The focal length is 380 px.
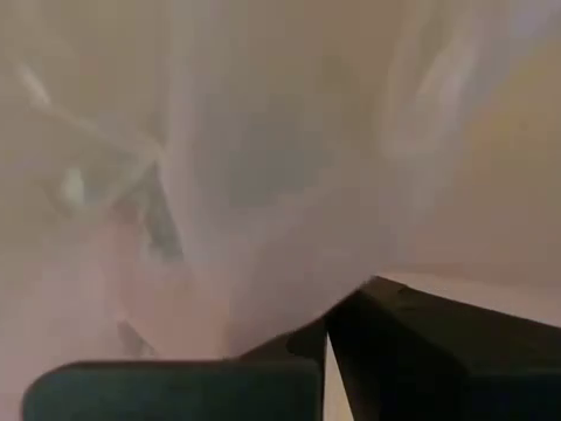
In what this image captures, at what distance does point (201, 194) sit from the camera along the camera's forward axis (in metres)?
0.155

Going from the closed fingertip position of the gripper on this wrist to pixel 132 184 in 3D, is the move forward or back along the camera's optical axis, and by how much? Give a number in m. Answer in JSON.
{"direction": "forward", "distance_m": 0.049}

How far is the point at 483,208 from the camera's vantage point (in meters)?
0.169

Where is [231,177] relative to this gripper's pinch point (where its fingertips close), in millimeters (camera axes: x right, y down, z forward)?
(-32, -33, 45)

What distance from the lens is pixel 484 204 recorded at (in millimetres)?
168

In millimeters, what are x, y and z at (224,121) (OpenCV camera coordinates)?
(-22, -36, 153)

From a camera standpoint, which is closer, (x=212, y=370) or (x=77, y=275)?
(x=212, y=370)

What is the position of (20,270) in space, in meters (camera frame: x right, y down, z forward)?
(-0.111, 0.026, 0.162)

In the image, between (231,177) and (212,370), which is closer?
(212,370)

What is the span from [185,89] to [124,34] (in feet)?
0.113

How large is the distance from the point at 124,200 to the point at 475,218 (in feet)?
0.504

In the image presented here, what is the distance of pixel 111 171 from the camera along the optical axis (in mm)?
159

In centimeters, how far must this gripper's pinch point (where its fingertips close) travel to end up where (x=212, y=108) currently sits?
8.5

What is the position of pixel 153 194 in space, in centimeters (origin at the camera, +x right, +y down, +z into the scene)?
(-5.2, -0.6, 15.7)

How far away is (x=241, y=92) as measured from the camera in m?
0.152

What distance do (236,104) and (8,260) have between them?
118 mm

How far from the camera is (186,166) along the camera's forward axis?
0.510 ft

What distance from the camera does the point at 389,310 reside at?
69mm

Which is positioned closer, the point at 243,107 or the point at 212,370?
the point at 212,370

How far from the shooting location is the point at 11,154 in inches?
6.21

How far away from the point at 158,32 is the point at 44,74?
0.164ft

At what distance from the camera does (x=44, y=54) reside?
15.5 cm

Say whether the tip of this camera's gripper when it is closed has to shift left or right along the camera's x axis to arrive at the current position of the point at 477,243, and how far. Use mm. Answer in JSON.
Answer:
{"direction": "right", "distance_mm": 77}

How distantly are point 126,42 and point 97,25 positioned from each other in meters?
0.014

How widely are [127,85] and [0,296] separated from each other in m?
0.105
